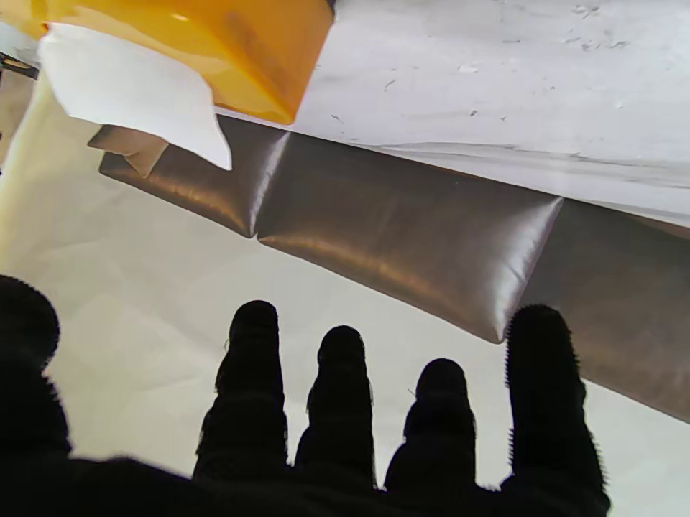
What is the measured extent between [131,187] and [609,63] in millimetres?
734

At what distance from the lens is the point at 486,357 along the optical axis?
49.0 cm

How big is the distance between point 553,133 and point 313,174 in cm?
34.9

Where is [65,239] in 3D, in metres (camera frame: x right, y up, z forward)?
(-0.553, 0.038, 0.745)

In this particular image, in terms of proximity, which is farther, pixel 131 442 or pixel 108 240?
pixel 108 240

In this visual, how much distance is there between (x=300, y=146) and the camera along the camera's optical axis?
1.984ft

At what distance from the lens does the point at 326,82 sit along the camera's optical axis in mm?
358

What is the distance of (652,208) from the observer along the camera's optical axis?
407mm

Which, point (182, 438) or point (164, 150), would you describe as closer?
point (182, 438)

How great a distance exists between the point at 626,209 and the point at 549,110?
241 mm

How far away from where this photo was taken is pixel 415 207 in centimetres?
53.5

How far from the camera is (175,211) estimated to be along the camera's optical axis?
2.196 feet

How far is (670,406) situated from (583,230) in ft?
0.679

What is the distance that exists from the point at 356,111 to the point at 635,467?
48.4 centimetres

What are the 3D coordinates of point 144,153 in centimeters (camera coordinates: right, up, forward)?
(-37.5, 19.6, 71.5)

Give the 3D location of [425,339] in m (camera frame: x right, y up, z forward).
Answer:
(0.103, -0.106, 0.514)

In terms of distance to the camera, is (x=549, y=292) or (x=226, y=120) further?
(x=226, y=120)

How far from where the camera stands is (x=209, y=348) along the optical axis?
0.608m

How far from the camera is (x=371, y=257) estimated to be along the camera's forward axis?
1.787ft

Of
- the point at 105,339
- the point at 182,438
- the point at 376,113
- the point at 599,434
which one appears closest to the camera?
the point at 376,113

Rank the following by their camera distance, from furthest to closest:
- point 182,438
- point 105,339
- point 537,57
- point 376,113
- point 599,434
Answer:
point 105,339 → point 182,438 → point 599,434 → point 376,113 → point 537,57

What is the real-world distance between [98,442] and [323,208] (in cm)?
56.9

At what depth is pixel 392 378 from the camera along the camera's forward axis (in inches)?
20.41
